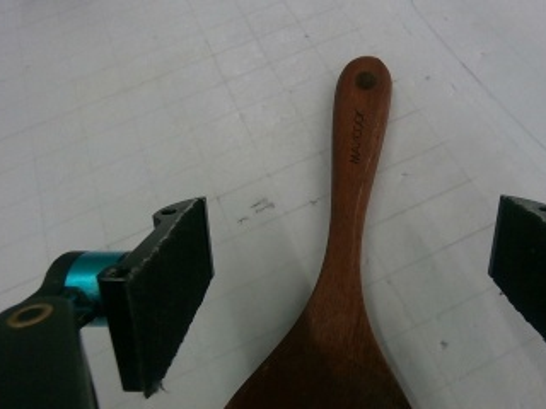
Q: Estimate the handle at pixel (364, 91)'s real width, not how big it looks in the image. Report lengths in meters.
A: 0.016 m
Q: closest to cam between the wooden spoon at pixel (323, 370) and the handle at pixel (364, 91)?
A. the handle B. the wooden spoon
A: B
